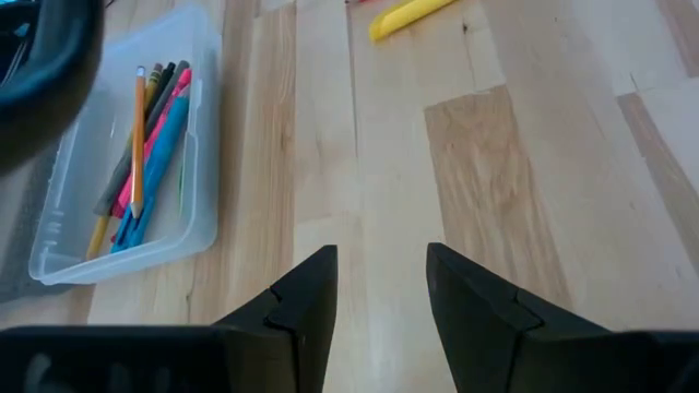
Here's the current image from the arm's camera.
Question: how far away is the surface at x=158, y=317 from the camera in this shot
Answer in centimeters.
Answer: 23.1 centimeters

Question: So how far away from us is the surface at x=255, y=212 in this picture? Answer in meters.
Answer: 0.231 meters

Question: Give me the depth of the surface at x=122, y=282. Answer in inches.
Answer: 10.1 inches

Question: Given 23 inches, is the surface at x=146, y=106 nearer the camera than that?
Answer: Yep

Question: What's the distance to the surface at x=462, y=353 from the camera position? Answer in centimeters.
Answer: 8.0 centimeters

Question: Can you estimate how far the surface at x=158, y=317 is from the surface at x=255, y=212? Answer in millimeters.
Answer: 94 millimeters

